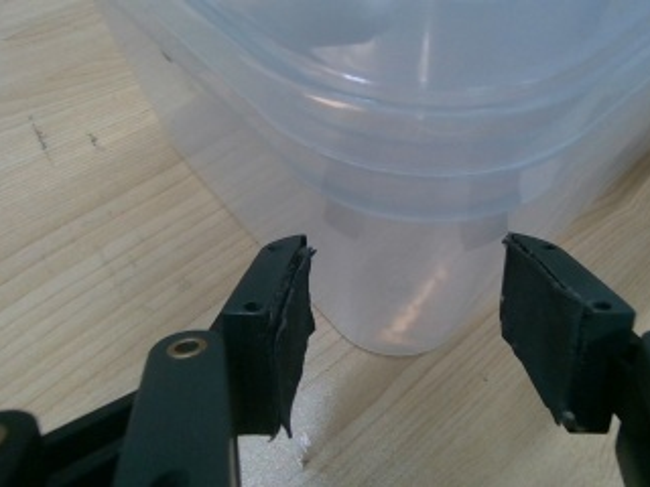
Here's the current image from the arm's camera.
### For this image, is point [82, 102] less than 0.3 meters away from the camera? (yes/no)
Yes.

### Quick one: depth of point [161, 260]?
0.183 meters.

### distance point [120, 408] and point [521, 262]
0.078 meters.

### Looking at this photo, is point [573, 453] or point [120, 408] farther from where the picture was taken?
Point [573, 453].

### Camera distance of point [521, 262]?
0.090 meters.

